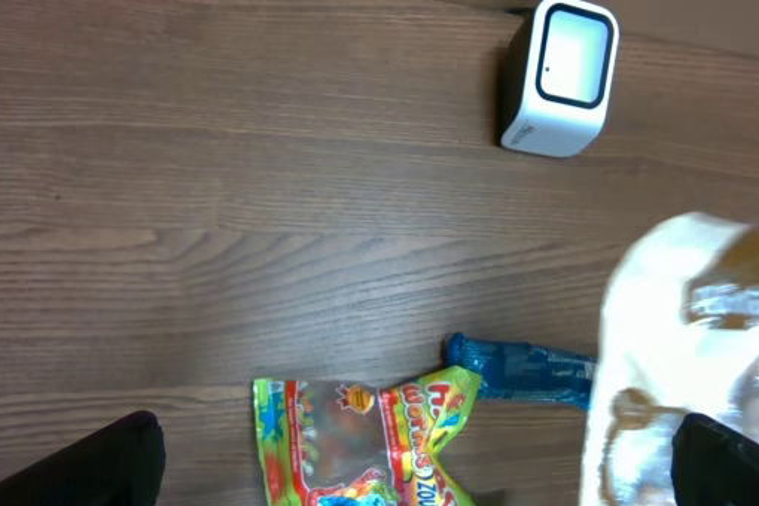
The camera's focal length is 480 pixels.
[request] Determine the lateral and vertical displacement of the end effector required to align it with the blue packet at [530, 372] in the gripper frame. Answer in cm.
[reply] right 10.4 centimetres, then down 19.4 centimetres
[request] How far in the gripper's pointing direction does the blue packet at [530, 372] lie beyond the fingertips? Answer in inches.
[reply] 10.5 inches
